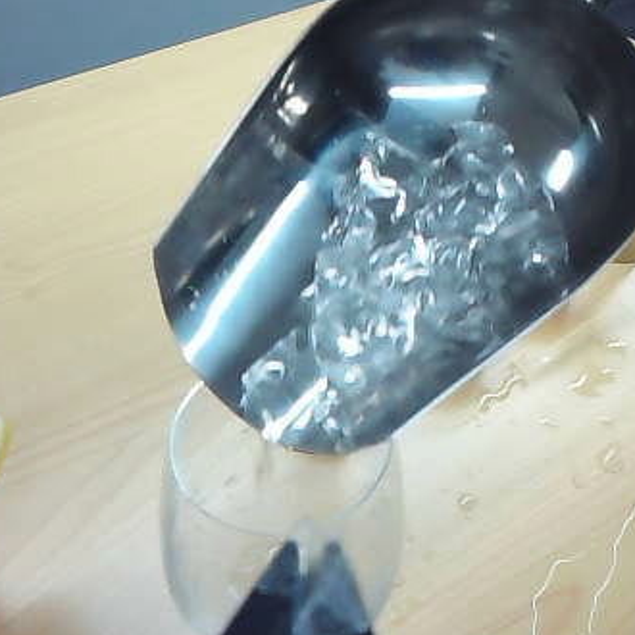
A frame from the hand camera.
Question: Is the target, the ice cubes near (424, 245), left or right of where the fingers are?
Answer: right

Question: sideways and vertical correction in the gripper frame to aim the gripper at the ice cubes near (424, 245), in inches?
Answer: right 0.7, then down 2.0

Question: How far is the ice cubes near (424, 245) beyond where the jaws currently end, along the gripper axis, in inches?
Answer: 6.3

